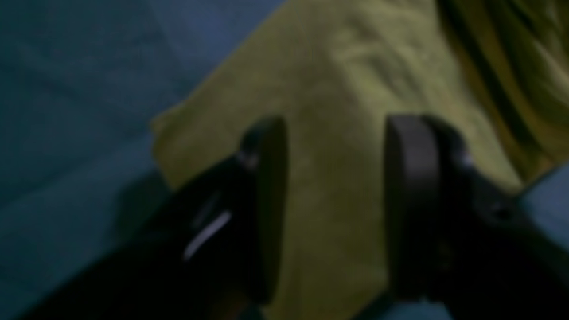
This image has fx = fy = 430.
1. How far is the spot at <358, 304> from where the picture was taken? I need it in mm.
140 mm
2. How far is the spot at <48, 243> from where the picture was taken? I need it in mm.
207 mm
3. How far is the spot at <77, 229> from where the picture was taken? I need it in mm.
206 mm
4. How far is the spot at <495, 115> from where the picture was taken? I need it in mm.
153 mm
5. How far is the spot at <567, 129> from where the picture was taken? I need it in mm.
145 mm
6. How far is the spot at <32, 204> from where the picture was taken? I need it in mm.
211 mm
